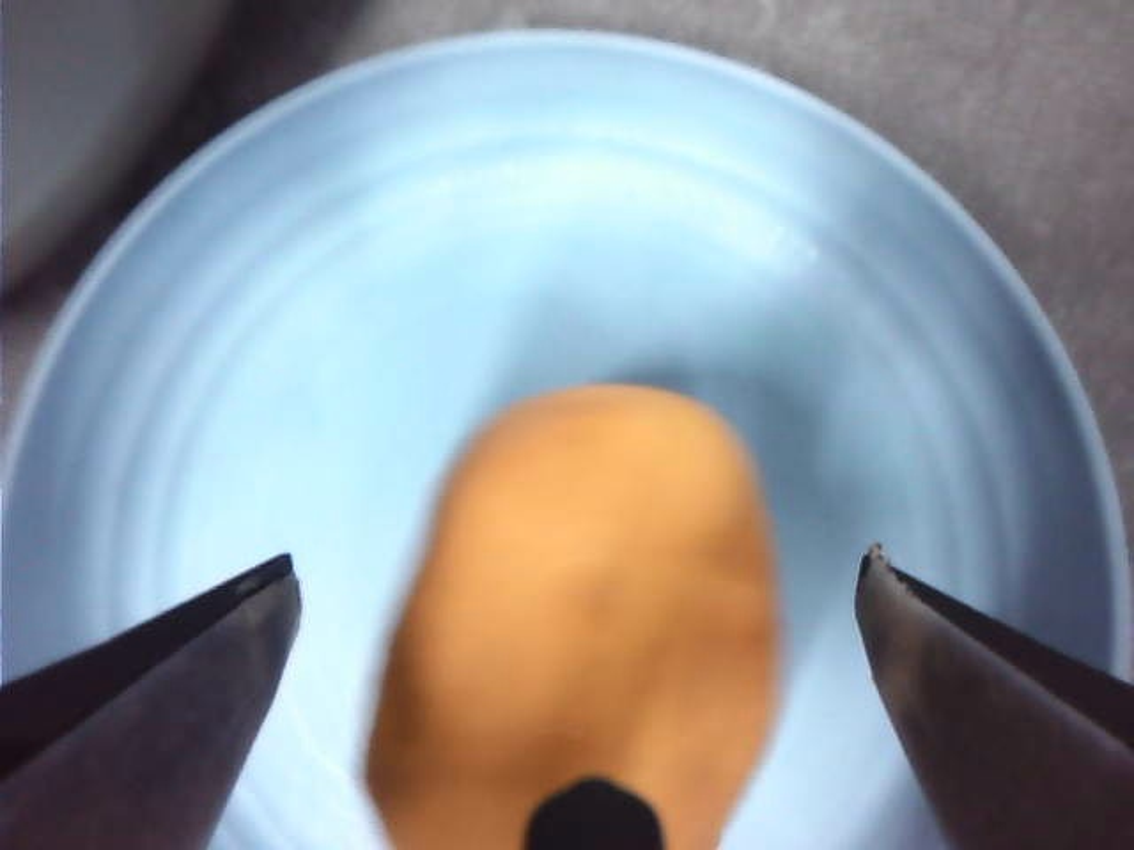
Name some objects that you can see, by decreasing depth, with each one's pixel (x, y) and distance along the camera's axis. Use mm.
1. light blue plate: [289, 346], 168 mm
2. orange potato: [594, 594], 107 mm

